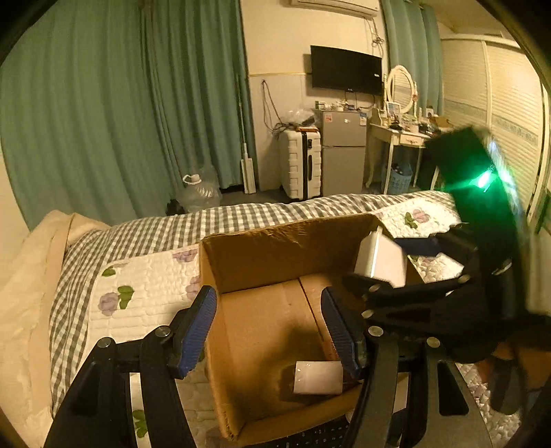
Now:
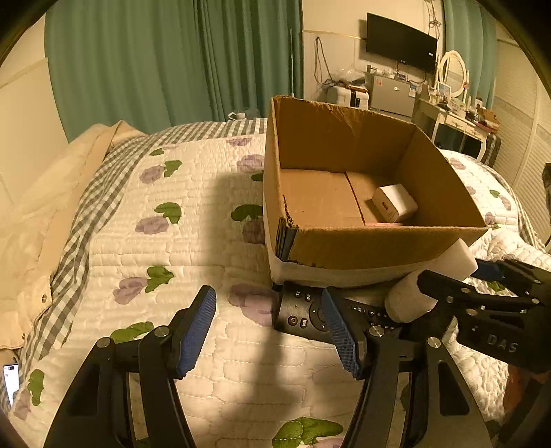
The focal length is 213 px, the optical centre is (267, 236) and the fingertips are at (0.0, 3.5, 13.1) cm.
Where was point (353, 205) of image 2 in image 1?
[308, 318]
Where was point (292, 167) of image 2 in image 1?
[239, 289]
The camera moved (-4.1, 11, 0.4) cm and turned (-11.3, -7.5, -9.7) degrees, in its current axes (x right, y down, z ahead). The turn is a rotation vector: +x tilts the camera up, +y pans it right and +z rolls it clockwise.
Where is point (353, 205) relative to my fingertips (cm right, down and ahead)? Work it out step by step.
In image 1: (308, 318)
Lens distortion: too large to triangulate
Depth ≈ 26.4 cm
Right of the camera ≈ 11.3 cm
Down from the camera ≈ -4.0 cm
Offset = (right, down, depth) - fingertips = (11.3, -4.0, 26.4) - (0.0, 3.5, 13.1) = (11.3, -7.5, 13.3) cm
Between the fingers? no
